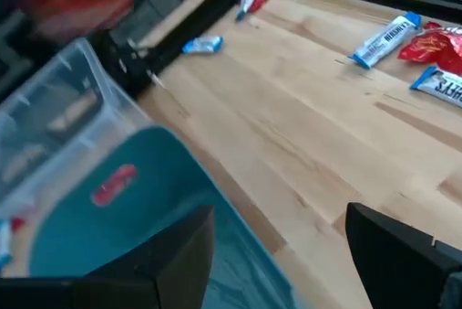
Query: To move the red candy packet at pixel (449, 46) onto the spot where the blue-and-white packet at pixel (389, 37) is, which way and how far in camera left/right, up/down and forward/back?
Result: 1.8 inches left; 1.1 inches up; 1.8 inches forward
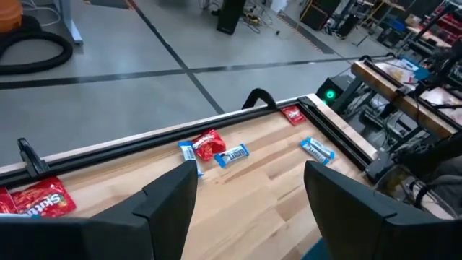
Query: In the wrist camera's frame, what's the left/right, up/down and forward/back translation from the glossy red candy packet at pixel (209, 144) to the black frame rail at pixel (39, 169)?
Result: 9.9 inches left; 1.2 inches down; 7.0 inches back
